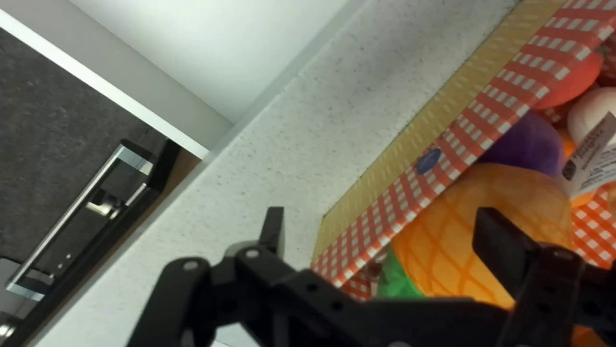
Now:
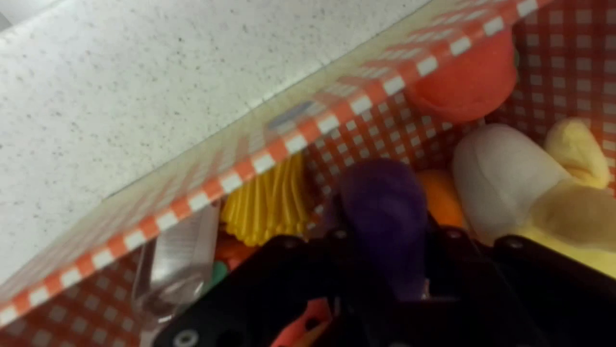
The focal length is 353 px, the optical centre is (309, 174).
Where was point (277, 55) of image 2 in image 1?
[393, 98]
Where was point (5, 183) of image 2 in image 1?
[247, 211]
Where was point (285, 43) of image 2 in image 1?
[396, 89]
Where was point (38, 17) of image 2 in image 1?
[255, 120]
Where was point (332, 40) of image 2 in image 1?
[430, 77]
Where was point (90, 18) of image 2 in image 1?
[280, 112]
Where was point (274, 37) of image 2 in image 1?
[389, 88]
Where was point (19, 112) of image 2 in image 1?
[251, 172]
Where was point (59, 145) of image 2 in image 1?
[272, 185]
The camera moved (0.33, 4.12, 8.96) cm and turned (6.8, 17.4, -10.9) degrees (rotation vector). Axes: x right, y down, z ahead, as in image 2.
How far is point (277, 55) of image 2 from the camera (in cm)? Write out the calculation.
Match in image 1: (393, 98)
Lens distortion: small
With the camera's turn undone = (393, 98) rotated by (-6.8, -17.4, 10.9) degrees = (293, 149)
Shift in y = 149 − 55 = 94 px
Pixels from centre = 149 − 174 = -25 px
Depth = (focal length × move down − pixels from centre × move ahead) ÷ shift = (353 × 4.12 − (-25) × 8.96) ÷ 94 = (1454.36 − (-224)) ÷ 94 = 1678.36 ÷ 94 = 17.9 cm
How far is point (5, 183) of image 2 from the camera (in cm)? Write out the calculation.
Match in image 1: (247, 211)
Lens distortion: small
With the camera's turn undone = (247, 211) rotated by (-6.8, -17.4, 10.9) degrees = (113, 236)
Shift in x = 113 − 5 = 108 px
Pixels from centre = 113 − 309 = -196 px
Depth = (focal length × move right − pixels from centre × move ahead) ÷ shift = (353 × 0.33 − (-196) × 8.96) ÷ 108 = (116.49 − (-1756.16)) ÷ 108 = 1872.65 ÷ 108 = 17.3 cm
